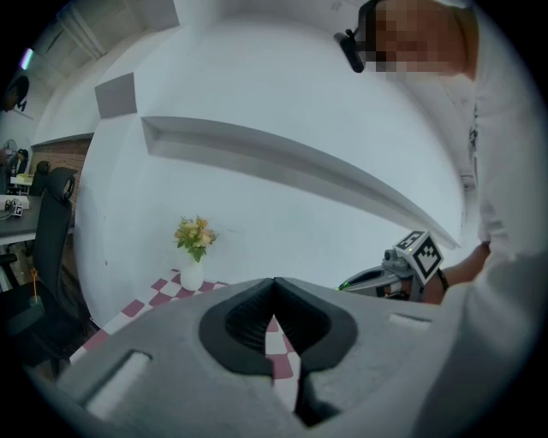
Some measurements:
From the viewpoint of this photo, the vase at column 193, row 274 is 467 mm away.
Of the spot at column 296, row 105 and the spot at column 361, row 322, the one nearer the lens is the spot at column 361, row 322.
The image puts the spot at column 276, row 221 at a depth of 652 mm.
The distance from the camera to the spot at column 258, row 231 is 639 mm.
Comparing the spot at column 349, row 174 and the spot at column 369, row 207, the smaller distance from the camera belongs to the spot at column 349, row 174.
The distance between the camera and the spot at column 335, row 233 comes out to 714 mm.
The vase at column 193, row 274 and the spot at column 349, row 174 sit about 919 mm from each other.
